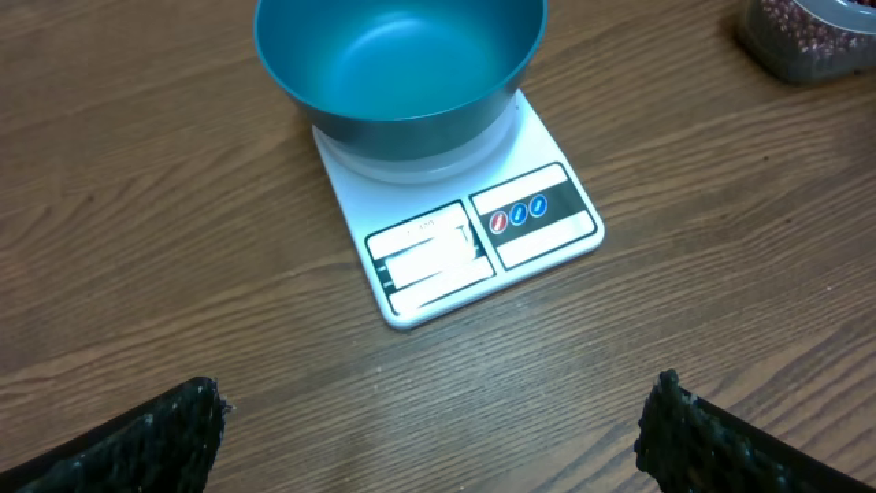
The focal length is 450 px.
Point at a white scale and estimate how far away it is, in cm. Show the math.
Location: (470, 217)
Endpoints: (351, 233), (560, 149)
Size in pixels = sqrt((560 - 351)^2 + (233 - 149)^2) = 225 px
Real size: about 15.2 cm
Distance from the camera = focal length * real size / size in pixels = 450 * 15.2 / 225 = 30.4 cm
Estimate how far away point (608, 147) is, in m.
0.33
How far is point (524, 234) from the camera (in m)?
0.28
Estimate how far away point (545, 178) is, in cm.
29.6
